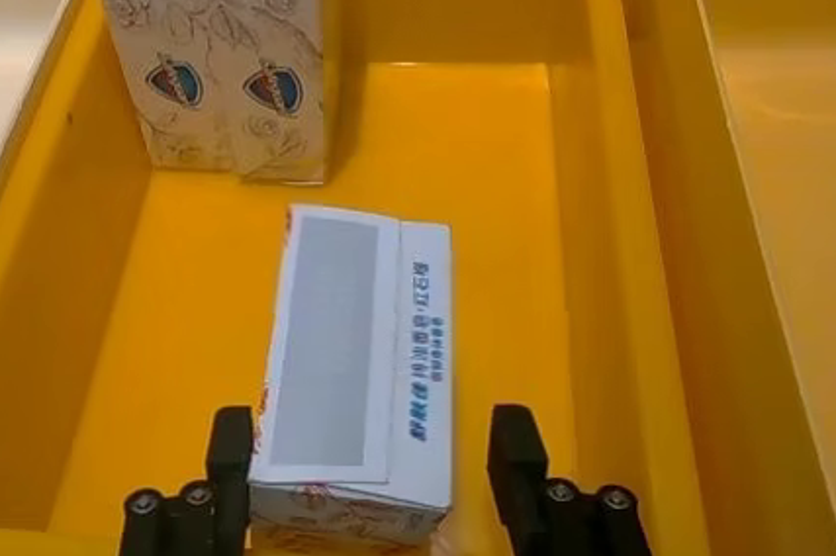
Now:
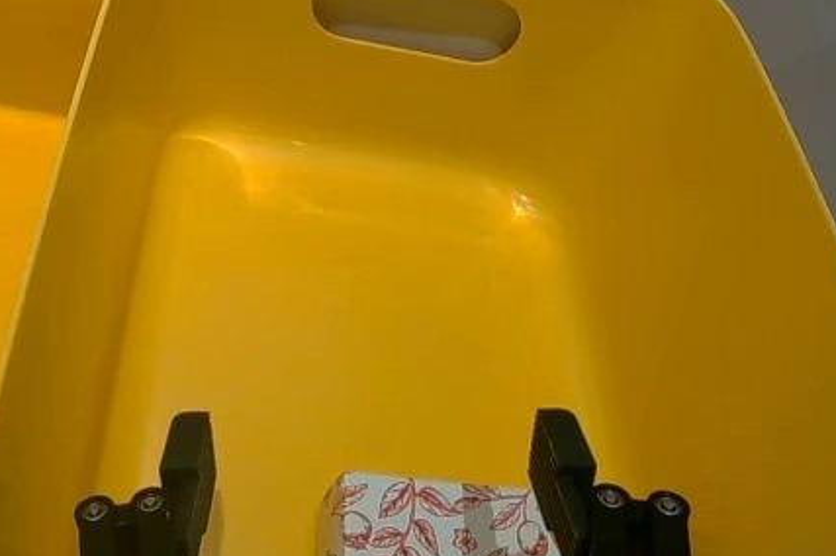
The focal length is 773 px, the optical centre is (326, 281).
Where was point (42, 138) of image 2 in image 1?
[487, 86]
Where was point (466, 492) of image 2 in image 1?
out of view
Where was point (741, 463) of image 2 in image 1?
out of view
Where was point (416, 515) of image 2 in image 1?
out of view
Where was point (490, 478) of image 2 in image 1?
out of view
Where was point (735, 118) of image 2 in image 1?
out of view
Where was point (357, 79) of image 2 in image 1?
out of view
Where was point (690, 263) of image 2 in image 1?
out of view
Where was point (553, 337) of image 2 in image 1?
out of view
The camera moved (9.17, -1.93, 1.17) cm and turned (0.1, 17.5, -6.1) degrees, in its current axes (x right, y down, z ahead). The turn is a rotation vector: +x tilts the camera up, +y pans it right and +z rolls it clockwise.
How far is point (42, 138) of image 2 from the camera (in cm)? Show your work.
Same point in image 1: (487, 86)
Lens distortion: small
With the camera's turn undone = (487, 86) rotated by (-0.1, -17.5, 6.1) degrees = (268, 97)
Shift in x = 268 - 42 = 226 px
Pixels from centre = 268 - 326 = -58 px
Depth = (focal length · move right - pixels from centre · move ahead) / shift = (773 · 9.17 - (-58) · 1.17) / 226 = (7088.41 - (-67.86)) / 226 = 7156.27 / 226 = 31.7 cm
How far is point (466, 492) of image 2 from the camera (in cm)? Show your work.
Same point in image 1: out of view, so can't triangulate
Depth by eye ≈ 23.8 cm
